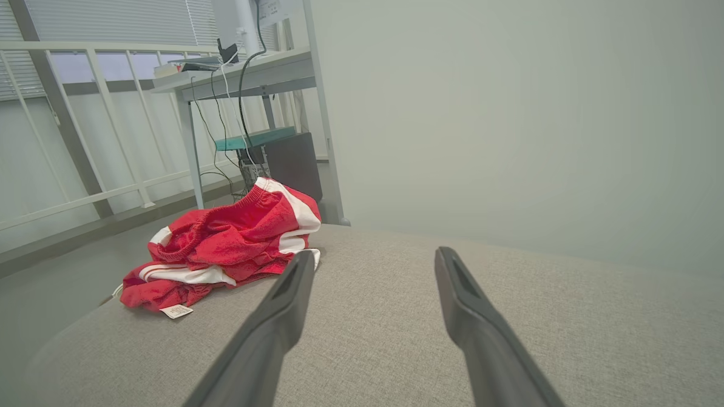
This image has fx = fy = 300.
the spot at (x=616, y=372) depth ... 20.9 cm
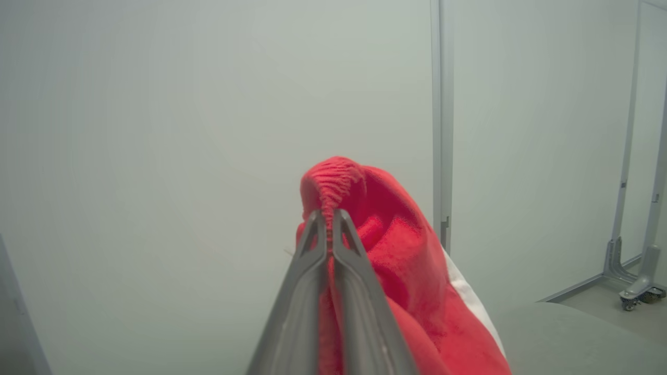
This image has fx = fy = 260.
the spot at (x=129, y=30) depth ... 43.0 cm
